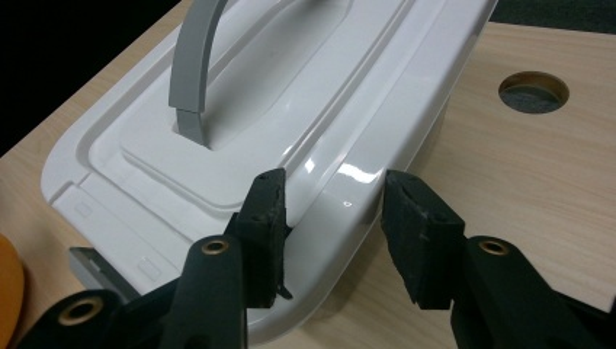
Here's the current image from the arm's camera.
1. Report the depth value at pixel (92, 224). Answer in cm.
The depth is 16.1 cm.
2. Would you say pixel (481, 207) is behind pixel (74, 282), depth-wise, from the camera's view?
No
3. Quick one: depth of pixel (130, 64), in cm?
Roughly 47.4 cm.
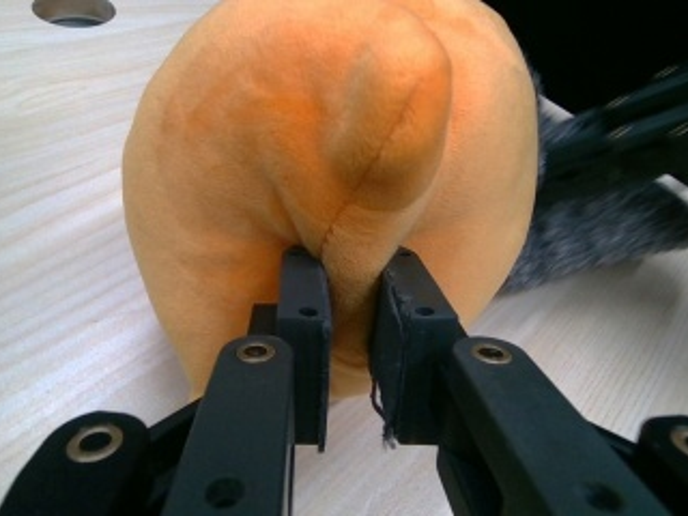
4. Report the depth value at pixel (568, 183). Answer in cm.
The depth is 19.5 cm.
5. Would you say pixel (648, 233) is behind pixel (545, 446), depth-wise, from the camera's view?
Yes
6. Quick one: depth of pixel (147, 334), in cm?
Roughly 16.4 cm.
